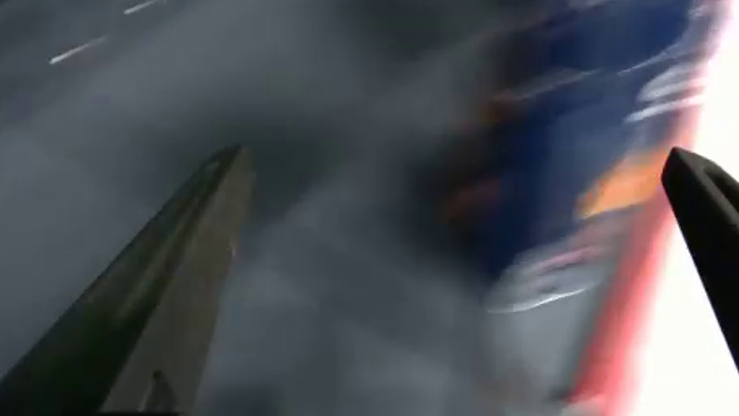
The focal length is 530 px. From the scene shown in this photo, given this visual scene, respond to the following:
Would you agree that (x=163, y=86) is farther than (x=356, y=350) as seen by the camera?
Yes

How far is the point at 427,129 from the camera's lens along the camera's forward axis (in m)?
0.27

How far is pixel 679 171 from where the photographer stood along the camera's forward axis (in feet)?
0.37

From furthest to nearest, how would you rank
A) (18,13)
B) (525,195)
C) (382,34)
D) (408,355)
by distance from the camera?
(382,34) > (18,13) > (408,355) > (525,195)

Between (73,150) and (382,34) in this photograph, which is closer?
(73,150)

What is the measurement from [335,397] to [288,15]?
22.6 centimetres

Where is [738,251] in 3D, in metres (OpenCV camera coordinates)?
(0.069, 0.008, 0.093)

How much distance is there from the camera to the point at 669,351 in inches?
8.48

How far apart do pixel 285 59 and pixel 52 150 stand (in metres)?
0.12

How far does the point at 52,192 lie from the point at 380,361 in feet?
0.55

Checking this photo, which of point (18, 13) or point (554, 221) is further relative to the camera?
point (18, 13)

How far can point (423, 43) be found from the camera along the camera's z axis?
0.31 m

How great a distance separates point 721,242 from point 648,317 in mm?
135

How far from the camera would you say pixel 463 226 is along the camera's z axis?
239 mm

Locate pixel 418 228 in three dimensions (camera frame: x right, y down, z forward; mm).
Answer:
(22, 9, 240)

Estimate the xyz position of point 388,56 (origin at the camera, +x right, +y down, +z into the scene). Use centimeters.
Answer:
(1.2, -8.7, 30.2)

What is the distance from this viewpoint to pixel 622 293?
0.22m

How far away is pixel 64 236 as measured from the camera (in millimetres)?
243

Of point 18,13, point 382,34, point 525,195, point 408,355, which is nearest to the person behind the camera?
point 525,195

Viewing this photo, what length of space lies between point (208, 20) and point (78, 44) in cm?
7.0

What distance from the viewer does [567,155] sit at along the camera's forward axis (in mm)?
159

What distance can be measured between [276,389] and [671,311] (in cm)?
16.7

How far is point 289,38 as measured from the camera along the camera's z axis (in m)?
0.31
